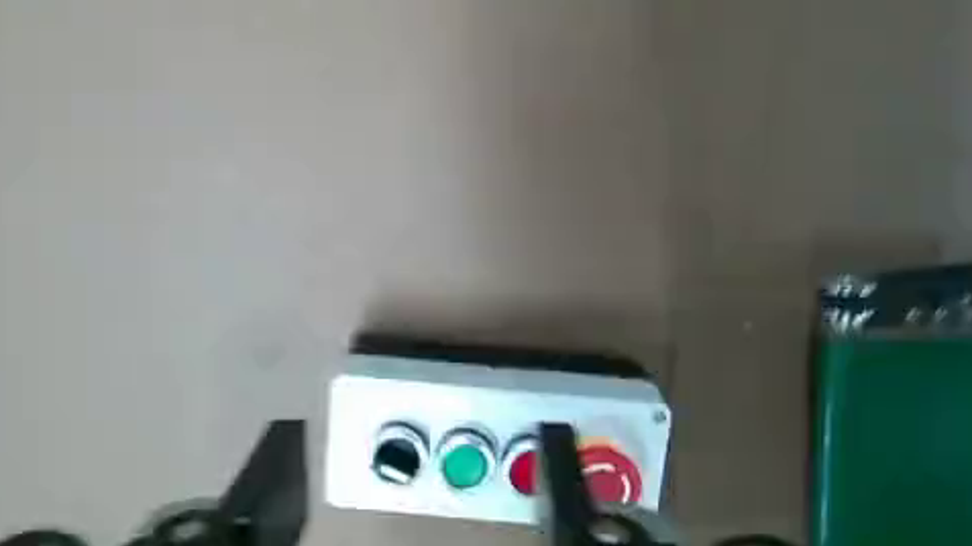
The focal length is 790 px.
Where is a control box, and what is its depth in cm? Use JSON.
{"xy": [433, 420], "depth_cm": 39.4}
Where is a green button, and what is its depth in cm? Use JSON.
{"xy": [465, 465], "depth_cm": 38.7}
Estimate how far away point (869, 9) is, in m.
0.429
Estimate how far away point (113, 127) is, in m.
0.435
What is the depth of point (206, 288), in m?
0.450
